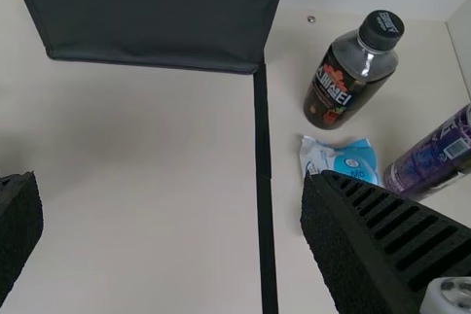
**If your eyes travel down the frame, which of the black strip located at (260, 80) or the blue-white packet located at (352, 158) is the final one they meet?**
the blue-white packet

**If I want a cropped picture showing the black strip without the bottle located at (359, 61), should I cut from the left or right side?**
right

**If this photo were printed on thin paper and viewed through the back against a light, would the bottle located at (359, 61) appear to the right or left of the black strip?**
left

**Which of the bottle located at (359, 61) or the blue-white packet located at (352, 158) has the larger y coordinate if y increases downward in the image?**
the blue-white packet

